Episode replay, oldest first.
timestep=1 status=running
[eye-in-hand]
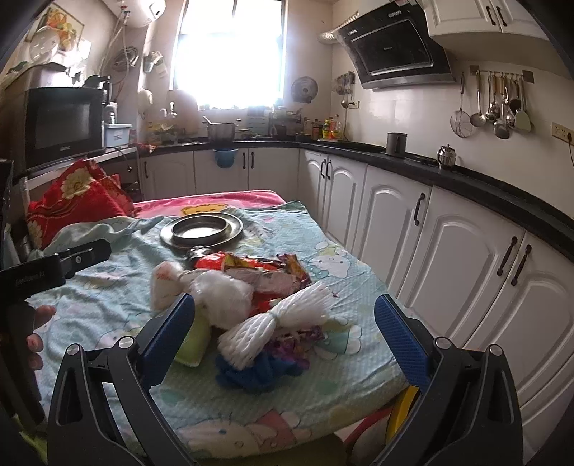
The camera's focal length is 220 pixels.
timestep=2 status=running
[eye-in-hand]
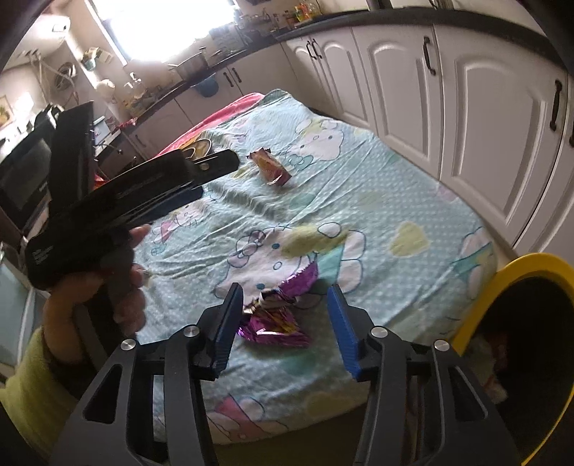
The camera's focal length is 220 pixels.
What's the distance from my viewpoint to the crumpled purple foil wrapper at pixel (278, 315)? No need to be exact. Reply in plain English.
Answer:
Along the camera's viewing axis, the crumpled purple foil wrapper at pixel (278, 315) is 148 millimeters out.
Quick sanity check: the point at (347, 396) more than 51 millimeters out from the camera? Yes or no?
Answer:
yes
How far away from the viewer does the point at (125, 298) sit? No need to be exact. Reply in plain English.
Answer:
Relative to the camera, the point at (125, 298) sits at a depth of 120 millimeters.
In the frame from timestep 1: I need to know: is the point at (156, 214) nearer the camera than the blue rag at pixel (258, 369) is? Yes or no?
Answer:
no
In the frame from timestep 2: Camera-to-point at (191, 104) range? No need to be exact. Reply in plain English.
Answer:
The camera sees the point at (191, 104) at a depth of 1229 millimeters.
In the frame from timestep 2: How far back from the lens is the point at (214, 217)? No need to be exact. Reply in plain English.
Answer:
By my estimate, the point at (214, 217) is 262 millimeters from the camera.
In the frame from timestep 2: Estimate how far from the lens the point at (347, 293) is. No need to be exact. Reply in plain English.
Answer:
The camera's distance to the point at (347, 293) comes out to 151 millimeters.
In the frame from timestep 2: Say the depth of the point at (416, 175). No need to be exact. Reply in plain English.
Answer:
The distance from the camera to the point at (416, 175) is 186 millimeters.
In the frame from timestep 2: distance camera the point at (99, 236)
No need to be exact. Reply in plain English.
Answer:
The depth of the point at (99, 236) is 94 millimeters.
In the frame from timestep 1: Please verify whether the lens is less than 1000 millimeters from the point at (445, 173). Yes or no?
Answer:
yes
